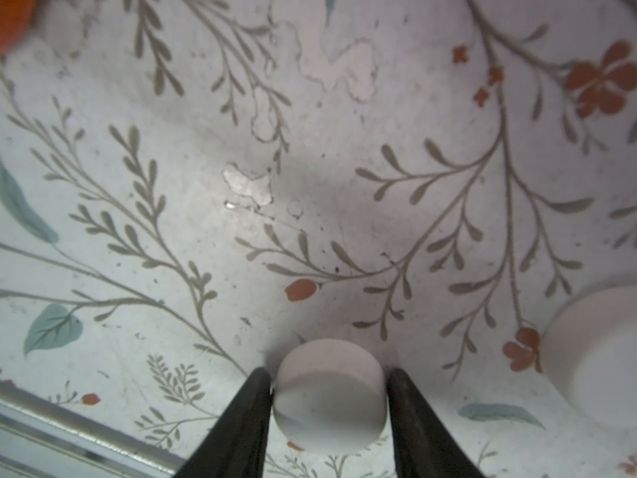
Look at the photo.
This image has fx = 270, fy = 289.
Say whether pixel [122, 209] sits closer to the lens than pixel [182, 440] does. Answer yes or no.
yes
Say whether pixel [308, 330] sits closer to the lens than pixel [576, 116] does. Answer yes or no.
no
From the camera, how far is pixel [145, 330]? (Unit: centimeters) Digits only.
9.9
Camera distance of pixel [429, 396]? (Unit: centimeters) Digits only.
9.7
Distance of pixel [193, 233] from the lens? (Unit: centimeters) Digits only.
8.4
